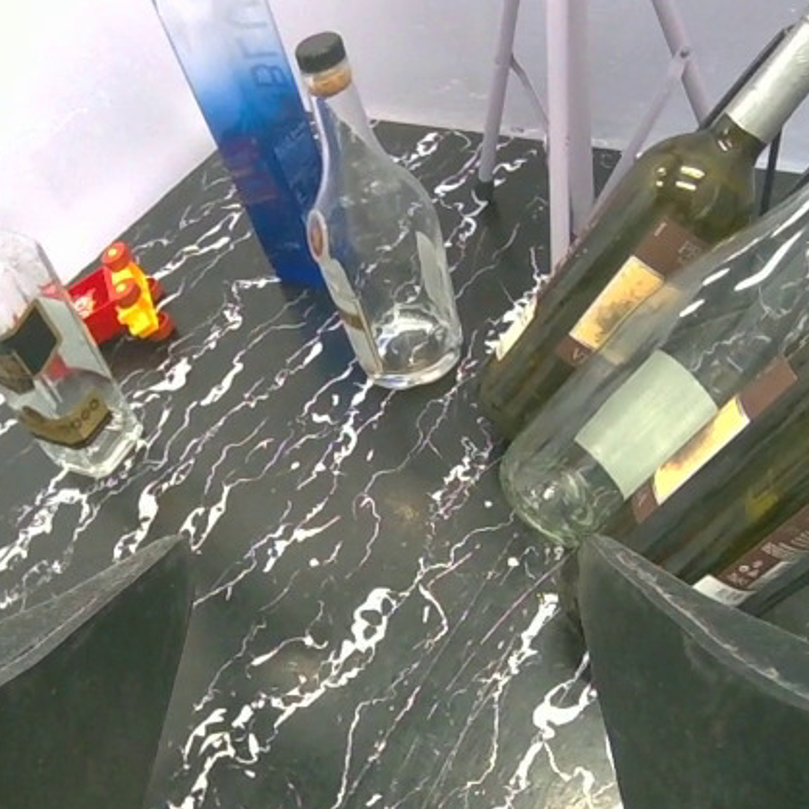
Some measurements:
Measured from the fingertips, the wine bottle at (x=684, y=197) is thirteen inches away.
The remaining forward travel before the fingers are even with the small bottle at (x=375, y=230) is fourteen inches.
The black cap at (x=323, y=51) sits fifteen inches from the gripper's fingertips.
